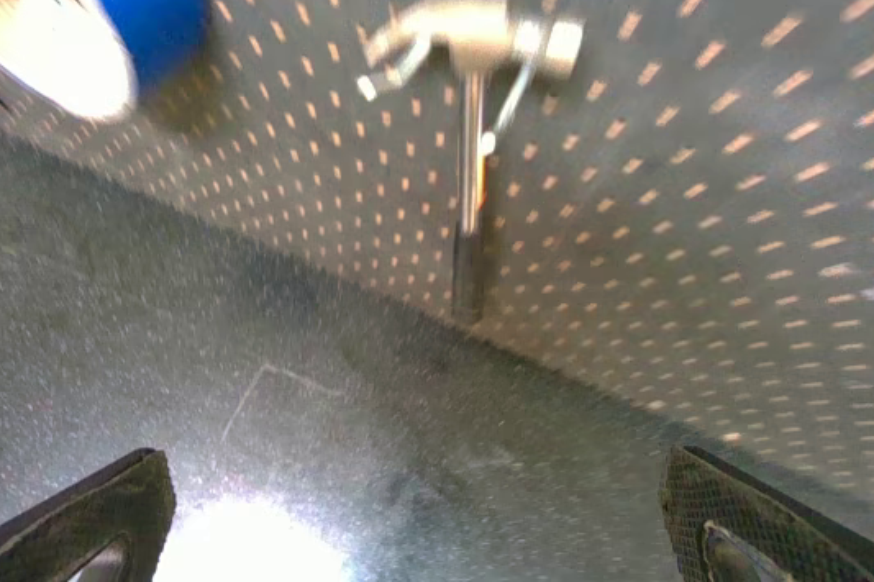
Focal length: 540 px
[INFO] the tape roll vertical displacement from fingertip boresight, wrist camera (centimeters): up 6.2
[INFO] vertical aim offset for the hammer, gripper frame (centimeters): up 6.8
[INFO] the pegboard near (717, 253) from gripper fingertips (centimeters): 18.6
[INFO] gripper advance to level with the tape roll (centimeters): 18.3
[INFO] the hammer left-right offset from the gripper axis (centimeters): right 1.5
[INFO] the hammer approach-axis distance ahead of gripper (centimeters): 12.9
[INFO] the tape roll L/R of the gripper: left
